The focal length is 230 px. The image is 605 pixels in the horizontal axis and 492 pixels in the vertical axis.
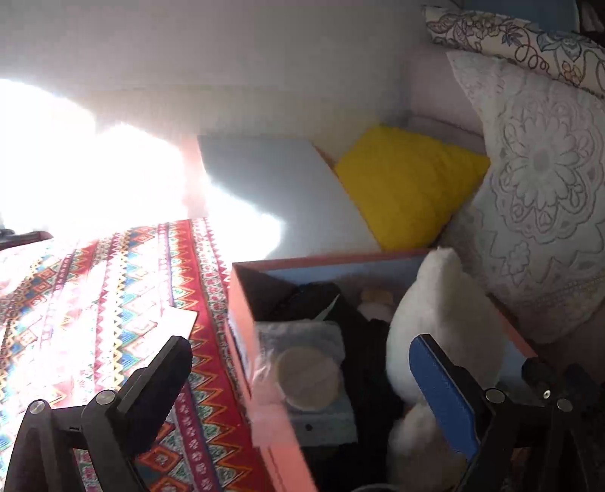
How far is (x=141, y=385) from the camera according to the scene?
0.06 metres

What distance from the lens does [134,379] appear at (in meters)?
0.06

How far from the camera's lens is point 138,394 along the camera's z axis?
55mm

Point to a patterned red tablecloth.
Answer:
[124,287]

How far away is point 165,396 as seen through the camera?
68 mm
